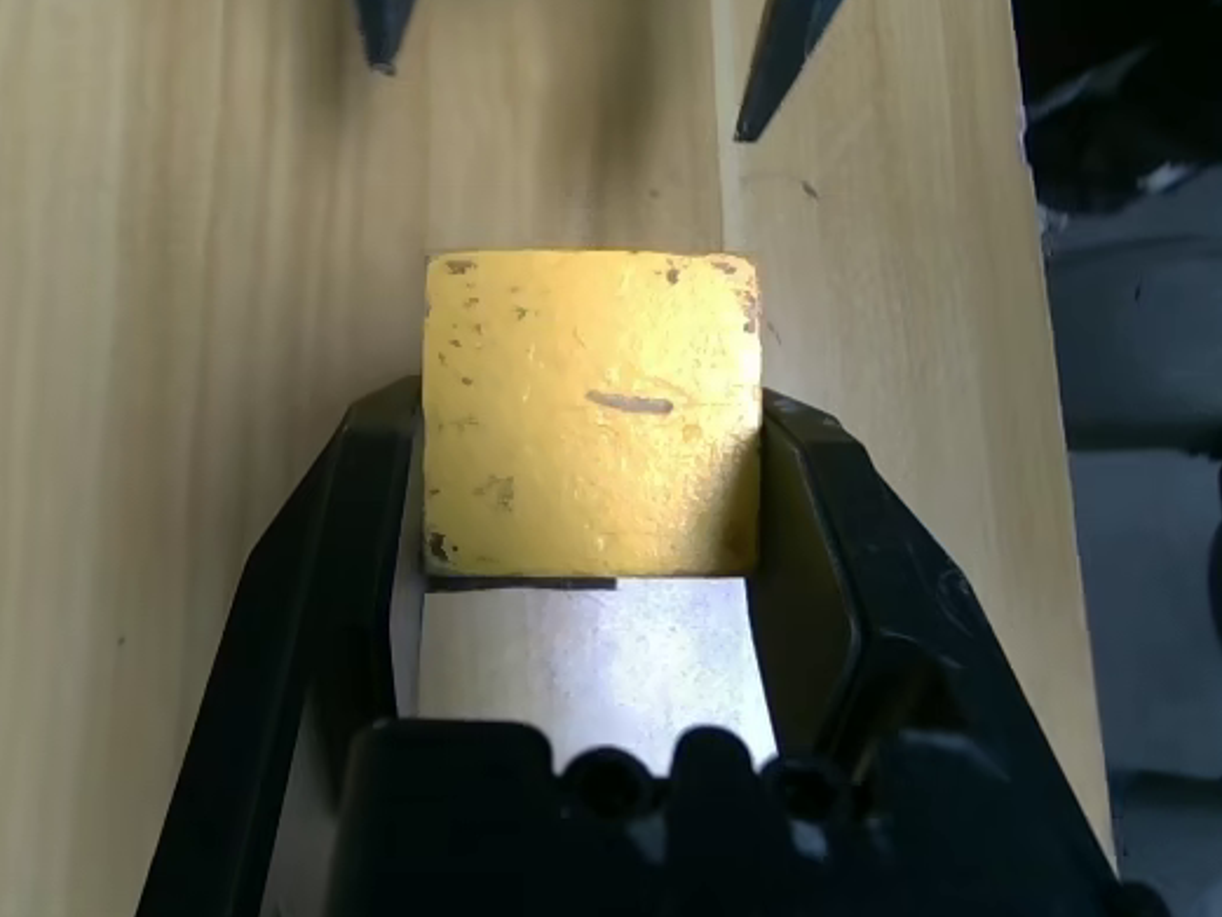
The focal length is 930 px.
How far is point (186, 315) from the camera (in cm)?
24.7
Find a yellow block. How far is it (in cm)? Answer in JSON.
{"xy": [594, 378], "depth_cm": 11.0}
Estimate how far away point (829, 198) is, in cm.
26.3
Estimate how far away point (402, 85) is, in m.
0.26
